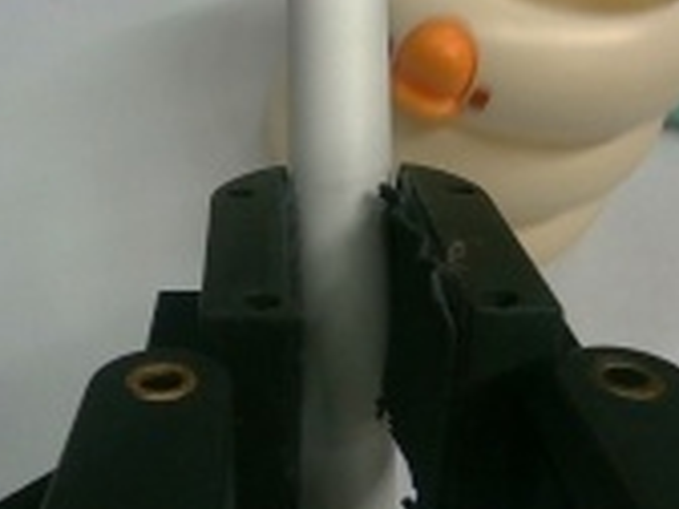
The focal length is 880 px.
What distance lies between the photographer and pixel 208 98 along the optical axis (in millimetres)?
278

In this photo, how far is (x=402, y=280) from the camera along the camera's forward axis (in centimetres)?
9.5

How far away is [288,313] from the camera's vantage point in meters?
0.076

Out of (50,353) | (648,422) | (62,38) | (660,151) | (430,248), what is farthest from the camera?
(660,151)

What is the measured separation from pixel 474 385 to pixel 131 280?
0.577ft

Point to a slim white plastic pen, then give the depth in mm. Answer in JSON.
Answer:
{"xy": [333, 34], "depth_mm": 100}

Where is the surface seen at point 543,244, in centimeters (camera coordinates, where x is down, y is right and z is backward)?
(-0.3, 5.5, -24.5)

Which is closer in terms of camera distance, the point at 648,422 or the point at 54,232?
the point at 648,422

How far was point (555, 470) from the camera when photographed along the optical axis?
73 mm

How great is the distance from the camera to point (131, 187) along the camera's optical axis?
25.5 centimetres

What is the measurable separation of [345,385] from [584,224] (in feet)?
0.552

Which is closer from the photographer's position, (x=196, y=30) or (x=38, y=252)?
(x=38, y=252)

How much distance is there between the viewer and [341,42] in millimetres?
100

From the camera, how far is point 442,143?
203mm

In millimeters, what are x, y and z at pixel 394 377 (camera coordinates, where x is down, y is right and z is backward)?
(13, 6, -97)

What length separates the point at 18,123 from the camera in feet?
0.847

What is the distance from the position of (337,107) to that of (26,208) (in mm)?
169

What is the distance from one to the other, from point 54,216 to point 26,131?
3.2cm
